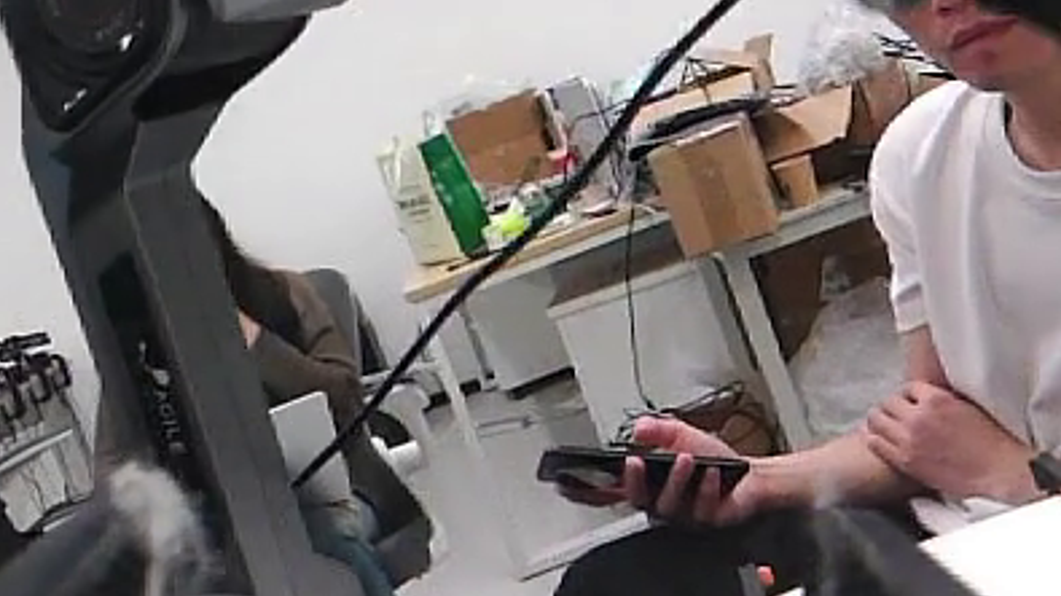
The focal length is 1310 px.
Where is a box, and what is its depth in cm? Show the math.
Pixel: (713, 175)
Edges: (698, 135), (734, 242)
Span in the image = sqrt((734 - 698)**2 + (242 - 135)**2) = 113 px
True span ~ 19.5 cm
Distance from the camera = focal length * true span / span in the image = 1310 * 19.5 / 113 = 226.1 cm
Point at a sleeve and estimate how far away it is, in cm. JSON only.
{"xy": [893, 175], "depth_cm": 110.0}
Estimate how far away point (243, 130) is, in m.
4.082
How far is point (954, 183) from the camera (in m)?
1.023
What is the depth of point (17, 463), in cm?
377.2
